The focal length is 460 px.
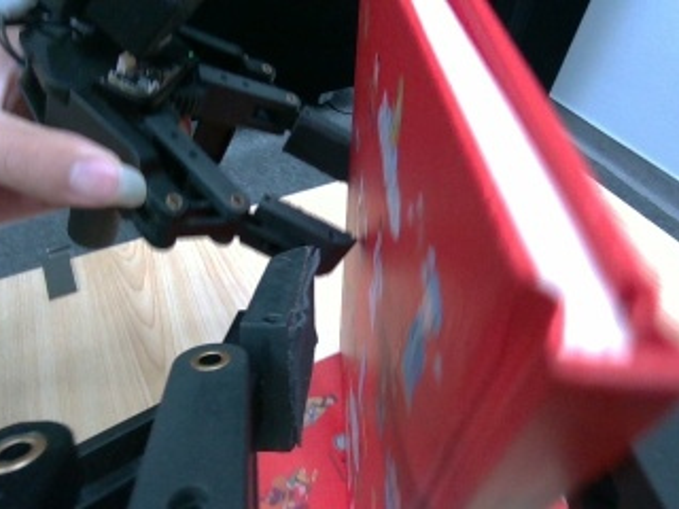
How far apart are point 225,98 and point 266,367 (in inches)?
6.10

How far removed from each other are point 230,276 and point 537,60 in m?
1.346

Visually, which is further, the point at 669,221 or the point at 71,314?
the point at 669,221

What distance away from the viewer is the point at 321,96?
1.641 metres

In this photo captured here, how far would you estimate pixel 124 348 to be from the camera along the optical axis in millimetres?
338

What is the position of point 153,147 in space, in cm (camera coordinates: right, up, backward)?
(-6.5, 3.8, -16.2)

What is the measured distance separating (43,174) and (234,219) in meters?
0.060

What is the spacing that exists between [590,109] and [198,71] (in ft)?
5.611

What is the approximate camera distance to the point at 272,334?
78 millimetres

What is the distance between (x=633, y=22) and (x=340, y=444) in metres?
1.607

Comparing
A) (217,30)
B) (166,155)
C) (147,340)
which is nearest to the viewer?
(166,155)

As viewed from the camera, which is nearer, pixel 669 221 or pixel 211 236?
pixel 211 236

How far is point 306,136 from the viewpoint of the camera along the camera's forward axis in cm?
22.5

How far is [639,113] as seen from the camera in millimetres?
1420

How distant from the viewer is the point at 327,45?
4.835ft

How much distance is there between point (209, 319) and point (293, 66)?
1.285 meters

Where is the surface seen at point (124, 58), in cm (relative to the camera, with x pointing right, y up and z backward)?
(-7.8, 7.1, -16.7)

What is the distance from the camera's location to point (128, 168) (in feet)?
0.501

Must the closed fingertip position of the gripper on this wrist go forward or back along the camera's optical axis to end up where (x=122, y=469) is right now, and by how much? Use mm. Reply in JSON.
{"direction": "back", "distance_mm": 45}

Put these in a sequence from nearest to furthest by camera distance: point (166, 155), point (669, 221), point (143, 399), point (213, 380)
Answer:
point (213, 380)
point (166, 155)
point (143, 399)
point (669, 221)

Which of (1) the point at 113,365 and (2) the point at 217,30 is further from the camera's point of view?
(2) the point at 217,30

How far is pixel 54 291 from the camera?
0.369m

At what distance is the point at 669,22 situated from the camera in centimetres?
126.6

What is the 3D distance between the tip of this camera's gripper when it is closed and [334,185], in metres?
0.371

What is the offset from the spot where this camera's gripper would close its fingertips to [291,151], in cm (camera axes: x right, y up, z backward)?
(-3.5, 6.0, -12.0)

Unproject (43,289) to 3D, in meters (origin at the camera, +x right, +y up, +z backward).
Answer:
(-0.237, -0.028, -0.371)

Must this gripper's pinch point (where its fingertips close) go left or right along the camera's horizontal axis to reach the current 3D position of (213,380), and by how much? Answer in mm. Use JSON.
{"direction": "left", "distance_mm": 29}
